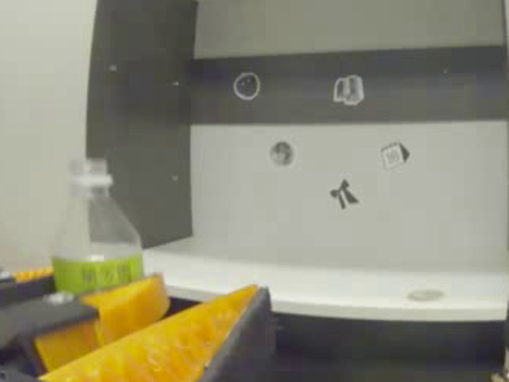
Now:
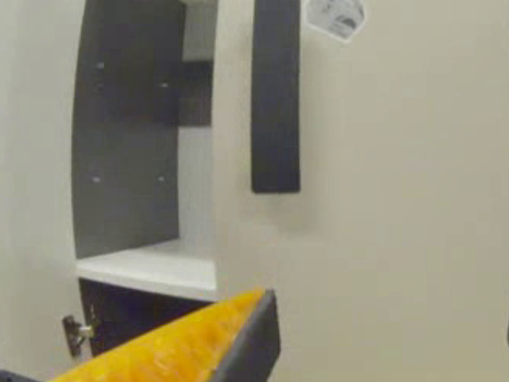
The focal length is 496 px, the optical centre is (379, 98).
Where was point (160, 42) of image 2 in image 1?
[172, 41]
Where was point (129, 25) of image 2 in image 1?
[141, 24]
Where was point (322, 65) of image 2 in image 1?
moved
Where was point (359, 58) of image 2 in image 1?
moved
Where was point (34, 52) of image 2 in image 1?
[46, 54]
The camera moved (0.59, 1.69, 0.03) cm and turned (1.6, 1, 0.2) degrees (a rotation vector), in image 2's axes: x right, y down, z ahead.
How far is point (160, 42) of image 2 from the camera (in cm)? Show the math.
Same point in image 1: (172, 41)
Lens distortion: too large to triangulate
Estimated depth ~ 73.8 cm
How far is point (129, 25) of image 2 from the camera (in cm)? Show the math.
Same point in image 1: (141, 24)
Lens distortion: too large to triangulate
Estimated depth ~ 64.4 cm
